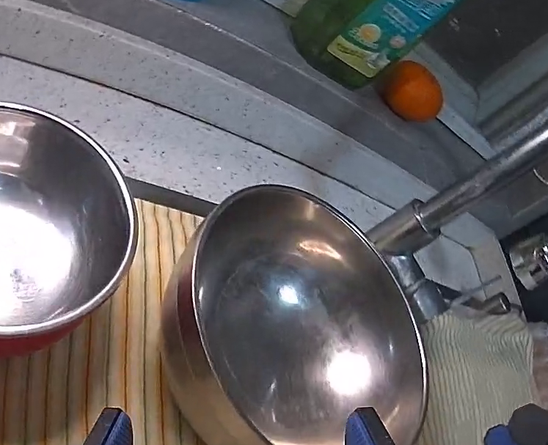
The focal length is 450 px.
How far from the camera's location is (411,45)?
390 millimetres

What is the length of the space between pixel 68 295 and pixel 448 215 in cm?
26.4

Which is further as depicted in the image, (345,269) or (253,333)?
(345,269)

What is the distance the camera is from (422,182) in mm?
525

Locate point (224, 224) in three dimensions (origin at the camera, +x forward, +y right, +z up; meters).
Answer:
(0.196, -0.021, -0.001)

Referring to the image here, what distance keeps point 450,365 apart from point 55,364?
339 mm

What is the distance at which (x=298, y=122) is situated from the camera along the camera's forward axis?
0.42 meters

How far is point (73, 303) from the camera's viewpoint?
16.7 centimetres

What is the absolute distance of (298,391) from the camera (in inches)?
8.66

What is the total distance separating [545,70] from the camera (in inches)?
23.31

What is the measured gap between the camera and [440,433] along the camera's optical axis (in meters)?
0.32

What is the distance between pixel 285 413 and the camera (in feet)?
0.67

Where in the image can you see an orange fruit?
(411, 89)

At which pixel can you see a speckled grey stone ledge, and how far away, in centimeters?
[117, 55], 32.5 centimeters

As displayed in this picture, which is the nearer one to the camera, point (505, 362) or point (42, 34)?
point (42, 34)

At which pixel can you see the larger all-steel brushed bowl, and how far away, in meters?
[307,326], 0.240 meters

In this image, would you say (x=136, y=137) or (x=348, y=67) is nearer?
(x=136, y=137)

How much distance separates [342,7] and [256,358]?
1.016 ft

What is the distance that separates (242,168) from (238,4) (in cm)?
16.0

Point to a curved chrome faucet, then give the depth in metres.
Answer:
[542,150], 0.268 metres

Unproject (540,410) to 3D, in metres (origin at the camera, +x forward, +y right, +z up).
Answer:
(0.160, 0.119, -0.076)
